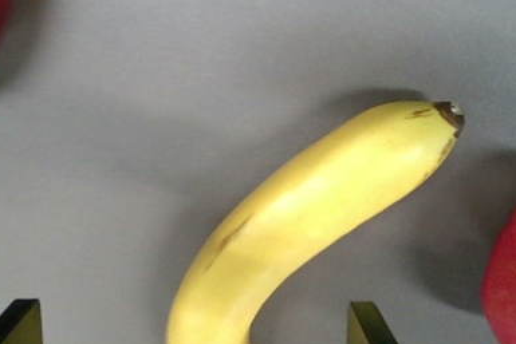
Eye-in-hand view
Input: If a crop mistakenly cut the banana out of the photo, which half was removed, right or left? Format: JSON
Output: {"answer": "right"}
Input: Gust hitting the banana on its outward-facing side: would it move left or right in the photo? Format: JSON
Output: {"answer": "left"}
